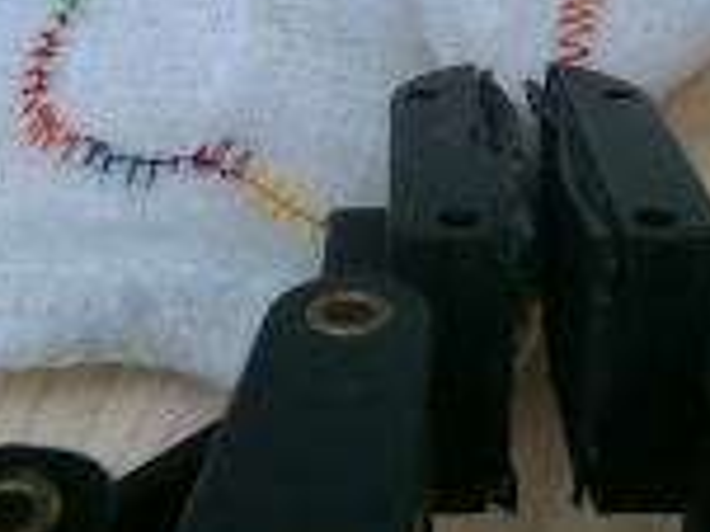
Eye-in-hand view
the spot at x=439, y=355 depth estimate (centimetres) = 8.1
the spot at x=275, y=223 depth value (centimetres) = 10.5
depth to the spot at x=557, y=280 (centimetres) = 9.2
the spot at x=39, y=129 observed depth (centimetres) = 11.4
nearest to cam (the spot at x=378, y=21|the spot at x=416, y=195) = spot at x=416, y=195
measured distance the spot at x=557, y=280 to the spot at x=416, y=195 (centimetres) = 1.7
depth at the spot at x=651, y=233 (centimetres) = 7.5
